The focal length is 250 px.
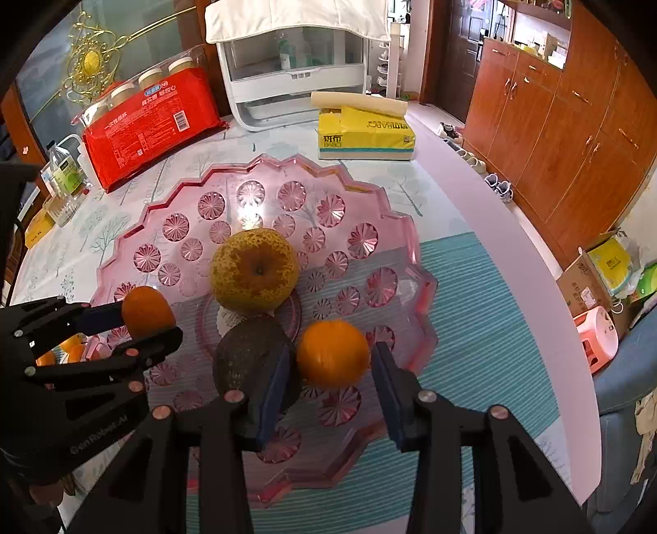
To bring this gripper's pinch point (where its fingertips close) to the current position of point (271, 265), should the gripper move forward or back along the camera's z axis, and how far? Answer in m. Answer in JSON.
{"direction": "forward", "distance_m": 0.044}

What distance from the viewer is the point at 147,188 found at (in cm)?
33.2

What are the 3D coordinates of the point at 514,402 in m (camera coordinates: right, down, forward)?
(0.162, 0.105, 0.156)

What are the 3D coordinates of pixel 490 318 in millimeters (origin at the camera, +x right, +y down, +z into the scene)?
(150, 34, 198)

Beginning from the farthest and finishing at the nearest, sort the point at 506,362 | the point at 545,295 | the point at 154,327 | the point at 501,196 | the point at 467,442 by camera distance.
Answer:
the point at 501,196
the point at 545,295
the point at 506,362
the point at 154,327
the point at 467,442

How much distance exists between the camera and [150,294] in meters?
0.132

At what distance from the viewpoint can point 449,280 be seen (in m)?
0.221

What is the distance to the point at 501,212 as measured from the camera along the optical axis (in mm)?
272

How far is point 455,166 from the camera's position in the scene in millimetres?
322

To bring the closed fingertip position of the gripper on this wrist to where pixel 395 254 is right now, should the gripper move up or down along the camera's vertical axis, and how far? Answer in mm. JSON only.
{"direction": "up", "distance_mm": 56}

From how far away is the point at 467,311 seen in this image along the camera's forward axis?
0.669 ft

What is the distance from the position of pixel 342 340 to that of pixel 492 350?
0.163m

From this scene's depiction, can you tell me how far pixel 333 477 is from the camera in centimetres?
9.0

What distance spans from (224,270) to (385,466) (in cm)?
18.2

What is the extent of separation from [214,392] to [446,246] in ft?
0.835

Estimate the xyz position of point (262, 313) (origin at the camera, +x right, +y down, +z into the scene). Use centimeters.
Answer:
(-4.9, 2.2, 17.8)

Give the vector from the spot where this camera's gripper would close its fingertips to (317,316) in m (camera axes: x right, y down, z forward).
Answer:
(-0.011, -0.010, 0.070)

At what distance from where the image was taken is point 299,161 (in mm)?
212

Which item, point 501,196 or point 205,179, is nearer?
point 205,179

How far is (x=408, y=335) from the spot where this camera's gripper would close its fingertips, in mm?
44

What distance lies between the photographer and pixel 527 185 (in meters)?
1.186

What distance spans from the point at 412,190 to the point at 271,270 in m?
0.215

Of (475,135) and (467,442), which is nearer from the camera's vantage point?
(467,442)

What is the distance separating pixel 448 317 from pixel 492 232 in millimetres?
140

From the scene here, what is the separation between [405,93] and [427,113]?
1.818 ft

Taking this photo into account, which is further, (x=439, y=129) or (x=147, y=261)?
(x=439, y=129)

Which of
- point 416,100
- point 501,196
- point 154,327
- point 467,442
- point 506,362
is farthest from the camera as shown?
point 416,100
